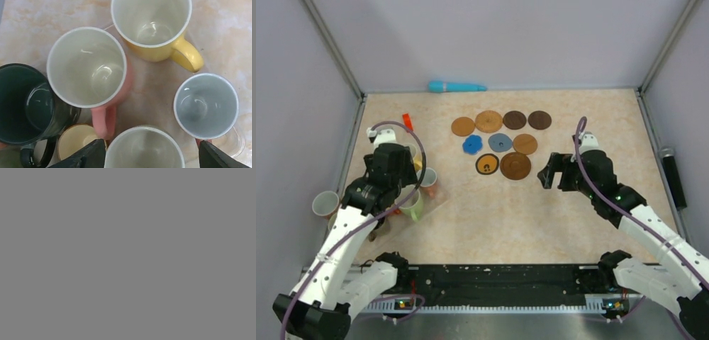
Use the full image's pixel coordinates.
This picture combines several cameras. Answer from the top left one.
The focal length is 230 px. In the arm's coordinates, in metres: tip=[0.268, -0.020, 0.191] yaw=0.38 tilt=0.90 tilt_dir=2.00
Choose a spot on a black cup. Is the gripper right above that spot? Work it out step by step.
Black cup: pixel (18, 103)
Going straight down, the gripper lands at: (155, 135)
Offset right in the image ≈ -0.188 m
Offset up in the image ≈ 0.042 m
Image right, in the arm's axes = (cos(yaw), sin(yaw)) = (cos(0.38), sin(0.38)) = (0.929, 0.371)
Image up, in the arm's axes = (-sin(yaw), cos(yaw)) = (-0.371, 0.929)
Move = offset right * image right + offset up * image up = -0.188 * (0.929, 0.371) + 0.042 * (-0.371, 0.929) = (-0.190, -0.031) m
Goal = tip + move = (0.268, -0.020) + (-0.190, -0.031) = (0.078, -0.051) m
Length of the move = sqrt((-0.190)^2 + (-0.031)^2) = 0.193 m
Lined up (within 0.02 m)? 0.193 >= 0.02, so no
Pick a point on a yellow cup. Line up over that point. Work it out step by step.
Yellow cup: pixel (150, 17)
Going straight down, the gripper lands at: (155, 135)
Offset right in the image ≈ -0.009 m
Offset up in the image ≈ 0.166 m
Image right, in the arm's axes = (cos(yaw), sin(yaw)) = (cos(0.38), sin(0.38)) = (0.929, 0.371)
Image up, in the arm's axes = (-sin(yaw), cos(yaw)) = (-0.371, 0.929)
Move = offset right * image right + offset up * image up = -0.009 * (0.929, 0.371) + 0.166 * (-0.371, 0.929) = (-0.070, 0.151) m
Goal = tip + move = (0.268, -0.020) + (-0.070, 0.151) = (0.198, 0.131) m
Length of the move = sqrt((-0.070)^2 + 0.151^2) = 0.166 m
Lined up before the move (within 0.02 m)? 0.166 >= 0.02, so no
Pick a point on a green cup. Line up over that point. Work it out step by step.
Green cup: pixel (144, 167)
Going straight down, the gripper lands at: (155, 135)
Offset right in the image ≈ -0.017 m
Offset up in the image ≈ -0.047 m
Image right, in the arm's axes = (cos(yaw), sin(yaw)) = (cos(0.38), sin(0.38)) = (0.929, 0.371)
Image up, in the arm's axes = (-sin(yaw), cos(yaw)) = (-0.371, 0.929)
Move = offset right * image right + offset up * image up = -0.017 * (0.929, 0.371) + (-0.047) * (-0.371, 0.929) = (0.002, -0.050) m
Goal = tip + move = (0.268, -0.020) + (0.002, -0.050) = (0.270, -0.070) m
Length of the move = sqrt(0.002^2 + (-0.050)^2) = 0.050 m
Lined up before the move (within 0.02 m)? 0.050 >= 0.02, so no
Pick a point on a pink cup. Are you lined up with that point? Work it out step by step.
Pink cup: pixel (86, 67)
Going straight down, the gripper lands at: (155, 135)
Offset right in the image ≈ -0.093 m
Offset up in the image ≈ 0.090 m
Image right, in the arm's axes = (cos(yaw), sin(yaw)) = (cos(0.38), sin(0.38)) = (0.929, 0.371)
Image up, in the arm's axes = (-sin(yaw), cos(yaw)) = (-0.371, 0.929)
Move = offset right * image right + offset up * image up = -0.093 * (0.929, 0.371) + 0.090 * (-0.371, 0.929) = (-0.120, 0.049) m
Goal = tip + move = (0.268, -0.020) + (-0.120, 0.049) = (0.148, 0.029) m
Length of the move = sqrt((-0.120)^2 + 0.049^2) = 0.130 m
Lined up (within 0.02 m)? 0.130 >= 0.02, so no
